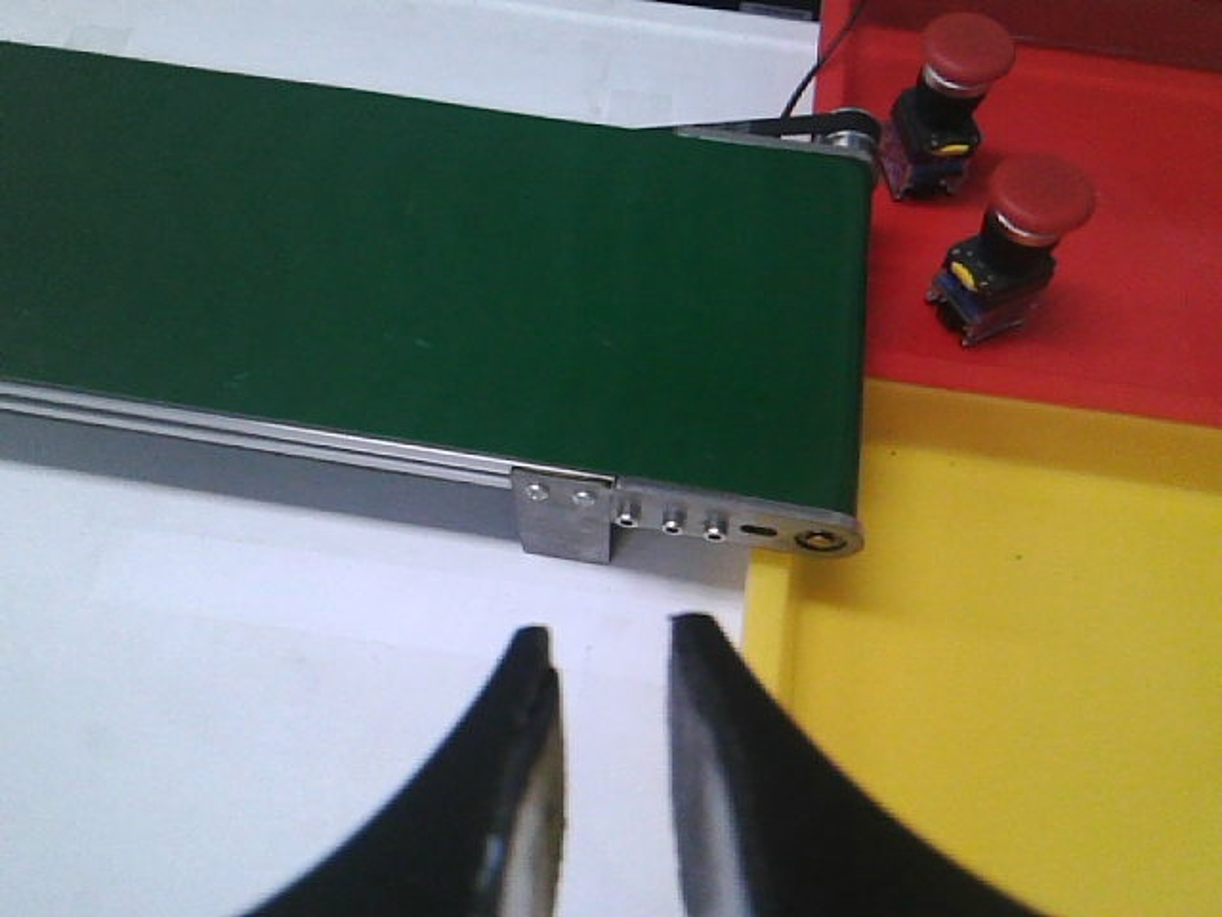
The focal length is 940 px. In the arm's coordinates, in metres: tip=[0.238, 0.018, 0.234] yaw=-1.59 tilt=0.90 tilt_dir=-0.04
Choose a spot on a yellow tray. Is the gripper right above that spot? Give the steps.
Yellow tray: at (1007, 669)
Going straight down, the gripper lands at: (613, 887)
Offset right in the image: about 0.143 m
Offset up in the image: about 0.069 m
Image right, in the arm's axes = (cos(yaw), sin(yaw)) = (cos(-1.59), sin(-1.59)) = (-0.019, -1.000)
Image up, in the arm's axes = (-sin(yaw), cos(yaw)) = (1.000, -0.019)
Move = offset right * image right + offset up * image up = 0.143 * (-0.019, -1.000) + 0.069 * (1.000, -0.019) = (0.066, -0.144) m
New position = tip + move = (0.238, 0.018) + (0.066, -0.144) = (0.304, -0.126) m
Length of the move = sqrt(0.066^2 + (-0.144)^2) = 0.158 m
Lined up (within 0.02 m)? 0.158 >= 0.02, so no
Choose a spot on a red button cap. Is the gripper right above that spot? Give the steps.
Red button cap: at (969, 48)
Going straight down, the gripper lands at: (613, 887)
Offset right in the image: about 0.150 m
Offset up in the image: about 0.299 m
Image right, in the arm's axes = (cos(yaw), sin(yaw)) = (cos(-1.59), sin(-1.59)) = (-0.019, -1.000)
Image up, in the arm's axes = (-sin(yaw), cos(yaw)) = (1.000, -0.019)
Move = offset right * image right + offset up * image up = 0.150 * (-0.019, -1.000) + 0.299 * (1.000, -0.019) = (0.296, -0.156) m
New position = tip + move = (0.238, 0.018) + (0.296, -0.156) = (0.534, -0.138) m
Length of the move = sqrt(0.296^2 + (-0.156)^2) = 0.335 m
Lined up (within 0.02 m)? 0.335 >= 0.02, so no
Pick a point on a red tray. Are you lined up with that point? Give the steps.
Red tray: at (1121, 335)
Going straight down, the gripper lands at: (613, 887)
Offset right in the image: about 0.225 m
Offset up in the image: about 0.213 m
Image right, in the arm's axes = (cos(yaw), sin(yaw)) = (cos(-1.59), sin(-1.59)) = (-0.019, -1.000)
Image up, in the arm's axes = (-sin(yaw), cos(yaw)) = (1.000, -0.019)
Move = offset right * image right + offset up * image up = 0.225 * (-0.019, -1.000) + 0.213 * (1.000, -0.019) = (0.209, -0.229) m
New position = tip + move = (0.238, 0.018) + (0.209, -0.229) = (0.447, -0.211) m
Length of the move = sqrt(0.209^2 + (-0.229)^2) = 0.310 m
Lined up (within 0.02 m)? 0.310 >= 0.02, so no
